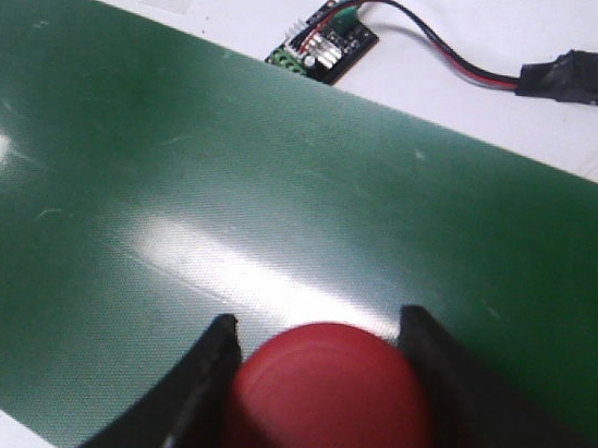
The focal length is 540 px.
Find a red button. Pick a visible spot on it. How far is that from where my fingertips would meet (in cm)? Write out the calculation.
Where the fingertips would meet: pixel (328, 353), depth ~ 11.7 cm
Red button: pixel (329, 404), depth ~ 8.9 cm
Forward = object depth - fingertip depth = 8.9 - 11.7 = -2.8 cm
Right of the fingertips ~ -0.1 cm
Down from the fingertips ~ 0.1 cm
Total distance = sqrt(forward**2 + right**2 + down**2) = sqrt((-2.8)**2 + (-0.1)**2 + 0.1**2) = 2.8 cm
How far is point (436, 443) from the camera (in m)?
0.09
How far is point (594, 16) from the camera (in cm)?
26.3
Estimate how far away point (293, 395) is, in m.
0.09
